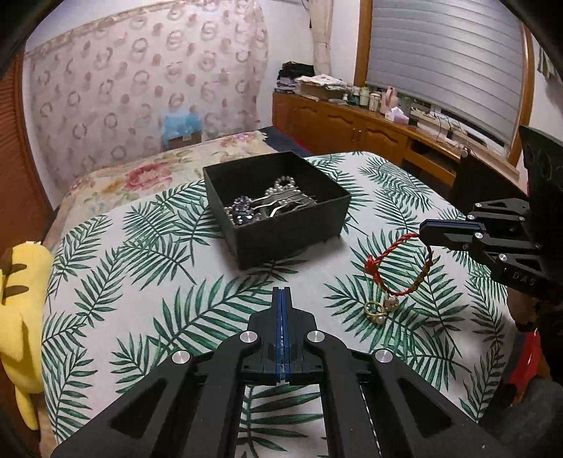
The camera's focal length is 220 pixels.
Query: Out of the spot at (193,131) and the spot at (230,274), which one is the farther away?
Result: the spot at (193,131)
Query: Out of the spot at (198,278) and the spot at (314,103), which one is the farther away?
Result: the spot at (314,103)
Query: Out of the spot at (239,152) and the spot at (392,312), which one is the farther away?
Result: the spot at (239,152)
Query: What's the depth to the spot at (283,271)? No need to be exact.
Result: 21 cm
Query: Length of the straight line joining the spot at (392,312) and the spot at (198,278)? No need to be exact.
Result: 19 cm
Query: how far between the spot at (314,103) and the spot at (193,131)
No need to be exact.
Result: 107 cm
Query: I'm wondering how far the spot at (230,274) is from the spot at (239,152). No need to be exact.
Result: 108 cm
